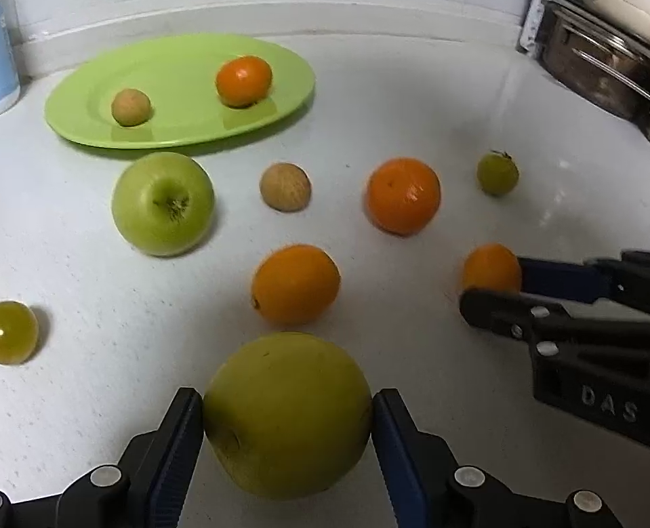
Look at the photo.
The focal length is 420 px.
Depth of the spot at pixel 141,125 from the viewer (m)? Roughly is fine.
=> It's about 0.27 meters away.
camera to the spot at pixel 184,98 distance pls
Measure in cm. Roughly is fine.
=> The depth is 30 centimeters.
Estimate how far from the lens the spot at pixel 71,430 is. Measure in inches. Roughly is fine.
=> Its depth is about 5 inches.
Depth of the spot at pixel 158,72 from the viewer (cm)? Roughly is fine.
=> About 33 centimeters.
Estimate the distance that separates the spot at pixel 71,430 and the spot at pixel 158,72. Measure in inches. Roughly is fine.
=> That's roughly 13 inches.
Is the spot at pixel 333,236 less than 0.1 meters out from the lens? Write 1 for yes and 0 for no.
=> 0
